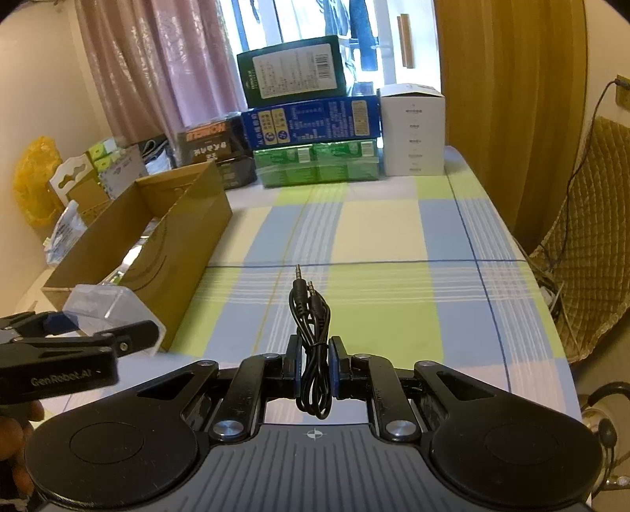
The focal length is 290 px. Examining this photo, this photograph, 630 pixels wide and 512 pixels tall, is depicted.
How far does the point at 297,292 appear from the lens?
0.161m

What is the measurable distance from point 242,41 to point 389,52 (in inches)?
31.88

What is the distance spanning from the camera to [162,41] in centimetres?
109.4

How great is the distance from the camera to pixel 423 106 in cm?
47.9

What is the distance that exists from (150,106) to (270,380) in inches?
78.32

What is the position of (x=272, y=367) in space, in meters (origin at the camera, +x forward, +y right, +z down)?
(0.093, -0.014, 0.031)

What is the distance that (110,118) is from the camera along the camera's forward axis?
144.0cm

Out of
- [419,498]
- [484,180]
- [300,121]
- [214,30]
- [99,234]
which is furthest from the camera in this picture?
[214,30]

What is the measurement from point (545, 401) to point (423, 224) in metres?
0.338

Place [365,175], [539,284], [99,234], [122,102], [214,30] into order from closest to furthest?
1. [99,234]
2. [365,175]
3. [539,284]
4. [214,30]
5. [122,102]

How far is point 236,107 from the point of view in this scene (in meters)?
1.433

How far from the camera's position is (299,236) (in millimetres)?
502

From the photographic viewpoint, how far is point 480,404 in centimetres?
5.9

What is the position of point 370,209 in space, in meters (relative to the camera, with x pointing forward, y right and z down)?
(0.526, 0.103, -0.115)

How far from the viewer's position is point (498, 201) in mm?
779

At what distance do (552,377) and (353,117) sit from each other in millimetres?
536

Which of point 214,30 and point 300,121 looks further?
point 214,30

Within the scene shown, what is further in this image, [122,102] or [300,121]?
[122,102]

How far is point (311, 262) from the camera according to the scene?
450mm

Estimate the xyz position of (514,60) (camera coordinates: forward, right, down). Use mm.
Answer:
(473, 518, -548)

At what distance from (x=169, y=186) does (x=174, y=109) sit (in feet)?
4.158

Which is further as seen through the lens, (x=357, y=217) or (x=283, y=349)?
(x=357, y=217)

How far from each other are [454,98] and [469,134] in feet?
0.362
